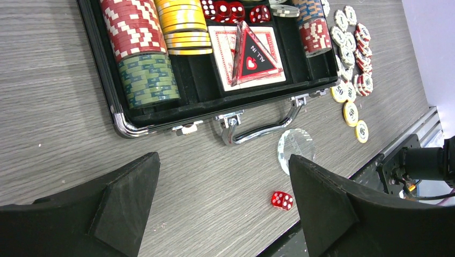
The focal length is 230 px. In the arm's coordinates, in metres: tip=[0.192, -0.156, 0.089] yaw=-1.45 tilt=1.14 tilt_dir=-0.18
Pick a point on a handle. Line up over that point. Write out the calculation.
Handle: pixel (229, 119)
Spot straight below the gripper: (176, 161)
Error right in the picture ≈ 0.038 m
Error up in the picture ≈ 0.039 m
Picture right, in the arm's axes = (cos(yaw), sin(yaw)) = (cos(-1.45), sin(-1.45)) = (0.121, -0.993)
Picture up, in the arm's axes = (-sin(yaw), cos(yaw)) = (0.993, 0.121)
Move = error right * picture right + error up * picture up = 0.038 * (0.121, -0.993) + 0.039 * (0.993, 0.121) = (0.043, -0.033) m
Goal = tip + move = (0.192, -0.156) + (0.043, -0.033) = (0.235, -0.189) m
Length of the move = sqrt(0.043^2 + (-0.033)^2) = 0.054 m
Already lined up (within 0.02 m)? 0.054 >= 0.02, so no
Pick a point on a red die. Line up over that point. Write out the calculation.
Red die: pixel (259, 13)
Spot straight below the gripper: (176, 161)
Error right in the picture ≈ 0.082 m
Error up in the picture ≈ 0.169 m
Picture right, in the arm's axes = (cos(yaw), sin(yaw)) = (cos(-1.45), sin(-1.45)) = (0.121, -0.993)
Picture up, in the arm's axes = (-sin(yaw), cos(yaw)) = (0.993, 0.121)
Move = error right * picture right + error up * picture up = 0.082 * (0.121, -0.993) + 0.169 * (0.993, 0.121) = (0.178, -0.061) m
Goal = tip + move = (0.192, -0.156) + (0.178, -0.061) = (0.370, -0.217) m
Length of the move = sqrt(0.178^2 + (-0.061)^2) = 0.188 m
Already lined up (within 0.02 m)? 0.188 >= 0.02, so no
